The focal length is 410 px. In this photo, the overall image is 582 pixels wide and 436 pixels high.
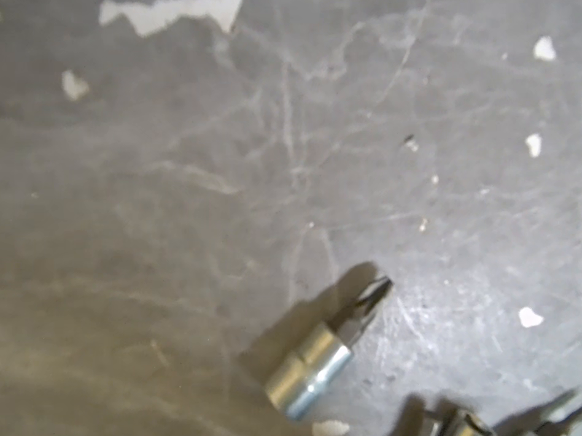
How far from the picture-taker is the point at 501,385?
9.8 centimetres

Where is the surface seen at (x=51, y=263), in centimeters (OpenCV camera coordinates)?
(-4.5, 0.9, 8.0)

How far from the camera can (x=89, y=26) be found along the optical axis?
7.7cm

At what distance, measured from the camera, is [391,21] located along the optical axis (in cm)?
8.3

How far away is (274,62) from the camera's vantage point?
0.266 ft

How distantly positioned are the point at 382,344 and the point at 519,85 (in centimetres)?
6.0

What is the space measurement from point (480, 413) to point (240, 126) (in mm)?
86

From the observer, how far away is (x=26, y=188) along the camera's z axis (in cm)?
7.9

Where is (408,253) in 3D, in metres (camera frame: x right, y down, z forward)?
(0.026, 0.008, 0.090)

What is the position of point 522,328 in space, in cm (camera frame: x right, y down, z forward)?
(5.7, 2.6, 9.6)

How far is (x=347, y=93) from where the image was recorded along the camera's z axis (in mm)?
84

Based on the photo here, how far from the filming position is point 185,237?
8.3 cm

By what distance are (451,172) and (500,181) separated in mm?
12

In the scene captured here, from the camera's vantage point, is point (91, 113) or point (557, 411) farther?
point (557, 411)

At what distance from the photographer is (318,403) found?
9.1 centimetres

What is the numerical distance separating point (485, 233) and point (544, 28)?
0.041m

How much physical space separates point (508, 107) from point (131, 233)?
8.2cm

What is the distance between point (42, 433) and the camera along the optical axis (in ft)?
0.275
